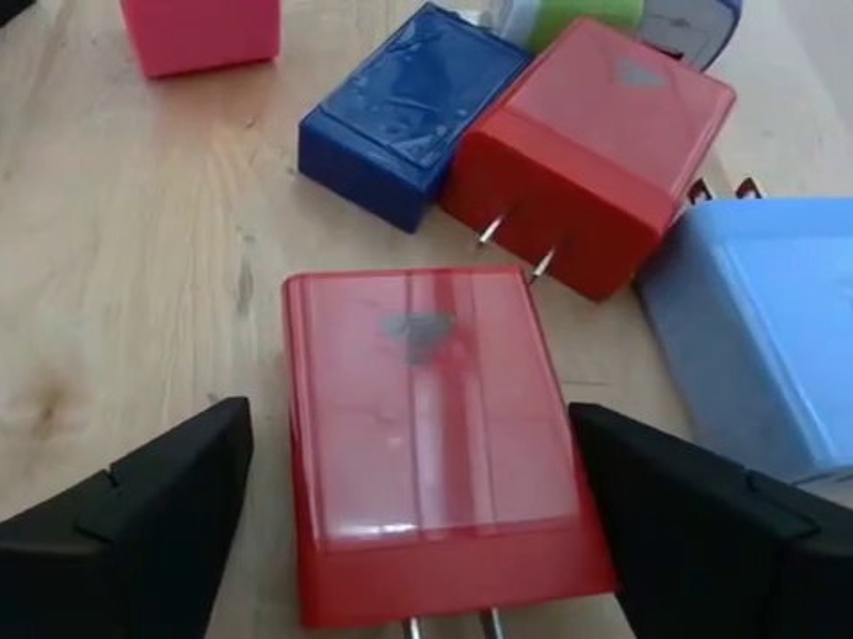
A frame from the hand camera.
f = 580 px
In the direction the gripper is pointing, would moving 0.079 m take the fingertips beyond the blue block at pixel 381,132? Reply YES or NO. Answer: YES
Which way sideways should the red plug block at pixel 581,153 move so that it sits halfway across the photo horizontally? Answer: left
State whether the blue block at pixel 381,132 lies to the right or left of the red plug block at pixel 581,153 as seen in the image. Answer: left
